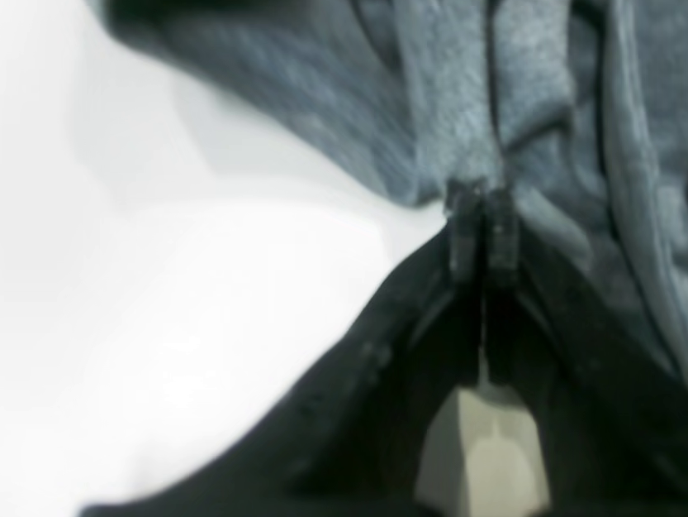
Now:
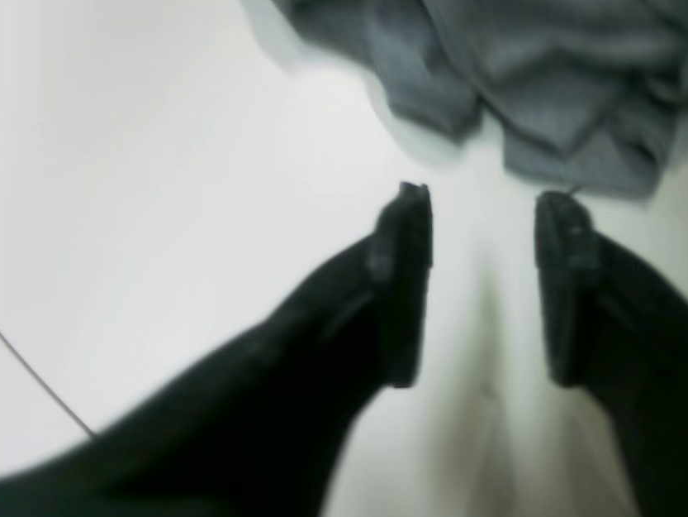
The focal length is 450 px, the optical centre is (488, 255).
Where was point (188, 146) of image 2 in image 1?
[98, 446]
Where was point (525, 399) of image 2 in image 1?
out of view
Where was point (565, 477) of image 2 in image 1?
out of view
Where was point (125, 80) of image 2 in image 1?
[16, 281]
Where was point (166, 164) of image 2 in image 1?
[40, 487]
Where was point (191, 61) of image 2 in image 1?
[161, 248]
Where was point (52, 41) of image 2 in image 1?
out of view
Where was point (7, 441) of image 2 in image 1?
out of view
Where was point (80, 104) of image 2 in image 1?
out of view
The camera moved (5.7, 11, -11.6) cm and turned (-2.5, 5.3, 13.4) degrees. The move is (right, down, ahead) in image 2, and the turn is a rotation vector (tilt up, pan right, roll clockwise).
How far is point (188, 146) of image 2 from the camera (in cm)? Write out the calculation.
Match in image 1: (98, 446)
Lens distortion: small
Corrected for the turn = (98, 446) rotated by (2.5, -5.3, -13.4) degrees = (88, 533)
Disparity in y = 533 - 146 = 387 px
Pixels from centre = 533 - 255 = 278 px
Depth = (focal length * move down - pixels from centre * move ahead) / disparity = (450 * 11 - 278 * (-11.6)) / 387 = (4950 - (-3224.8)) / 387 = 8174.8 / 387 = 21.1 cm
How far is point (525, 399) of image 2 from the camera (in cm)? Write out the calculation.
Match in image 1: out of view, so can't triangulate
Depth ~ 22.9 cm
